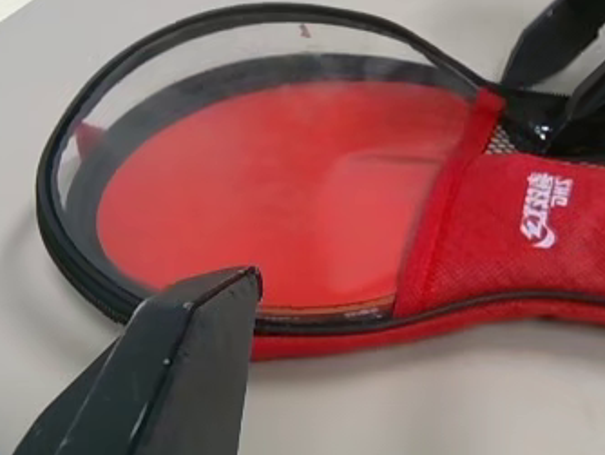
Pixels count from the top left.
What's the range from the camera to pixel (221, 446)?
=> 8.4 cm.
Can you see the case?
=> Yes.
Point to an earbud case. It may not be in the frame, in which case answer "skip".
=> skip
please estimate depth for pixel (602, 127)
=> 26.5 cm.
